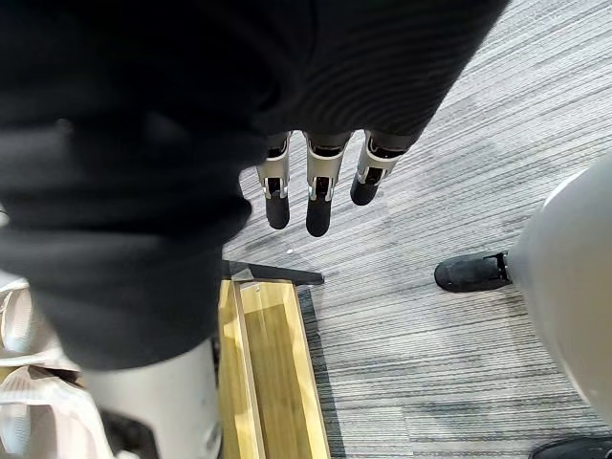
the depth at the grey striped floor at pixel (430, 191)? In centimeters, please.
56.6 cm.
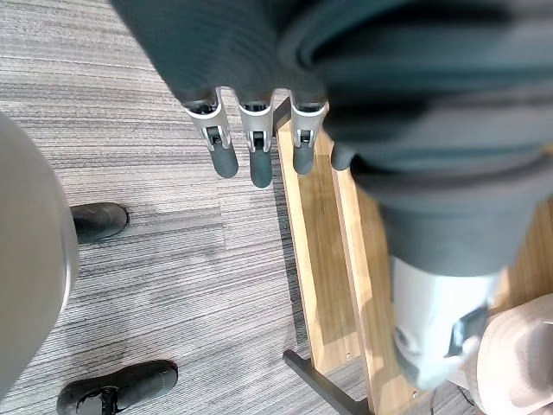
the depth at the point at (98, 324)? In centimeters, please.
47.1 cm.
